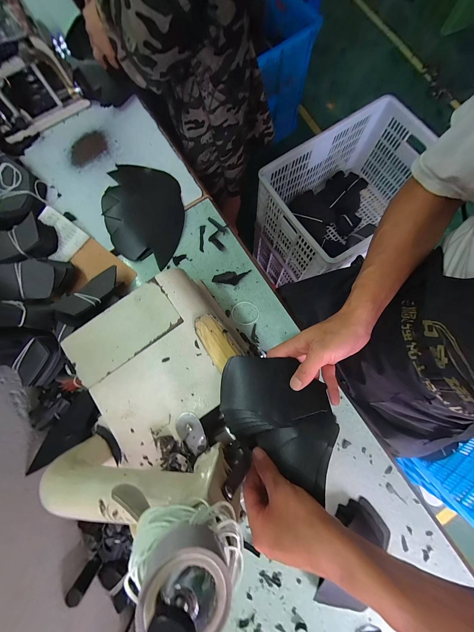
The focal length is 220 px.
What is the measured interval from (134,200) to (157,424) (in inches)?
19.03

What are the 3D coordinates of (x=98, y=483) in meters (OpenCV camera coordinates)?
(-0.131, 0.160, 0.213)

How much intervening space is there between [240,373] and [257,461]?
4.35 inches

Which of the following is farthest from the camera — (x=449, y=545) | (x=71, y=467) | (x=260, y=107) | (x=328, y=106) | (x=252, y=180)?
(x=328, y=106)

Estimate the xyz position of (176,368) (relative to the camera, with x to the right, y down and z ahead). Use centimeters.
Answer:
(-9.0, 7.8, 33.6)

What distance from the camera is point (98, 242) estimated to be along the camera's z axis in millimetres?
521

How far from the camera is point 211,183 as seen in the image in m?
0.820

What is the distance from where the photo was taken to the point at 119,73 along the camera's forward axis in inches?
21.71

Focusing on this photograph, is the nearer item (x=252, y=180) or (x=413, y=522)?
(x=413, y=522)

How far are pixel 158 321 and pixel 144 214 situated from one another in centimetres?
30.9

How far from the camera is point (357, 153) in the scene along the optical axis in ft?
3.044

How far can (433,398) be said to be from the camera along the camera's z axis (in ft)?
1.069

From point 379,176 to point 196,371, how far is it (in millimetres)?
1145

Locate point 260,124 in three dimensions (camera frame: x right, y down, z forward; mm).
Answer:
(85, -696, 814)

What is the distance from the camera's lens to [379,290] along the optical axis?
10.94 inches

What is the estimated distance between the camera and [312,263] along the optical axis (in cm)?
78.5

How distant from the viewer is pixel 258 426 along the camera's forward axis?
1.004 feet

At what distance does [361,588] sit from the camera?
0.635 feet

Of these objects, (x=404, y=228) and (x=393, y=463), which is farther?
(x=393, y=463)

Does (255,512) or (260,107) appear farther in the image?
(260,107)

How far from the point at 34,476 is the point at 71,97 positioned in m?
0.840

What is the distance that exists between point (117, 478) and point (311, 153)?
40.11 inches

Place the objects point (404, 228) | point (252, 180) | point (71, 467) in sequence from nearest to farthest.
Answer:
point (71, 467), point (404, 228), point (252, 180)
